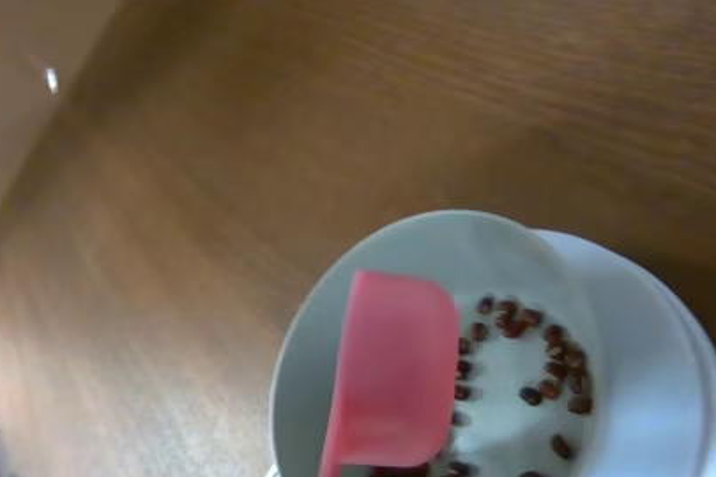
> Width across the pink scoop, please.
Options: 0.9 in | 1.5 in
0.9 in
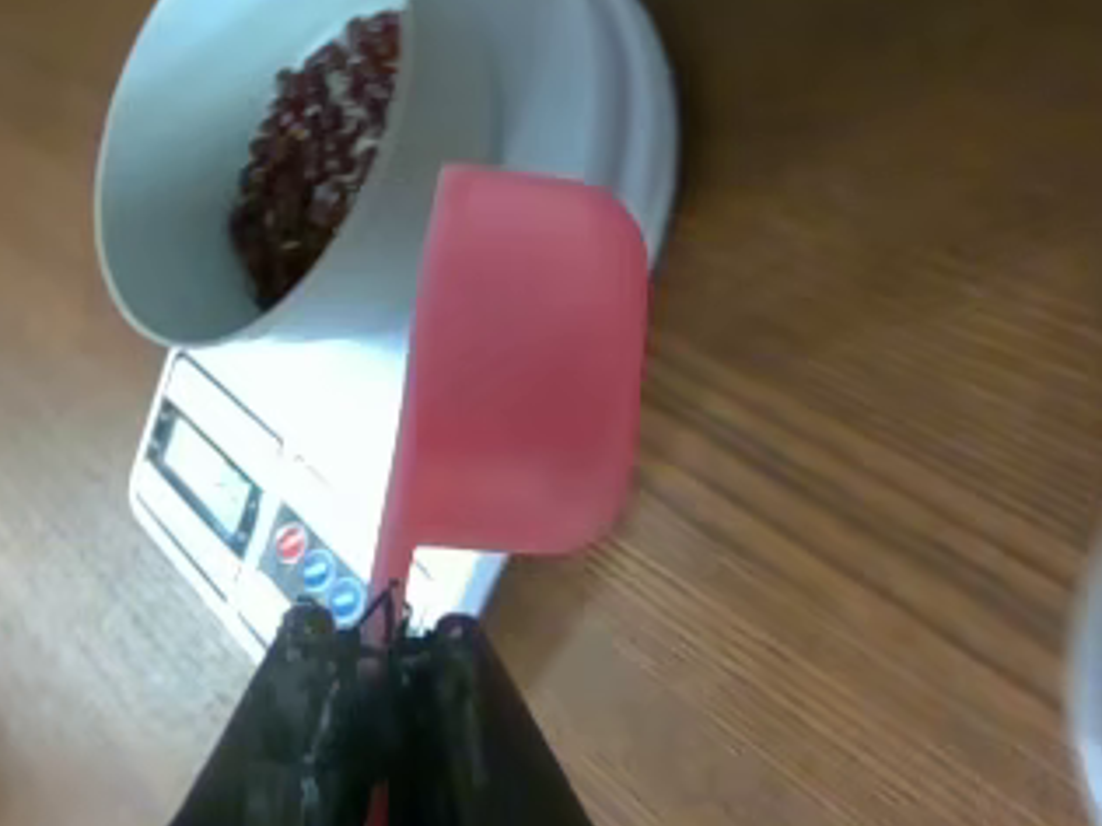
> Width across the scoop at (x=523, y=390), please.
Options: 1.5 in | 0.9 in
0.9 in
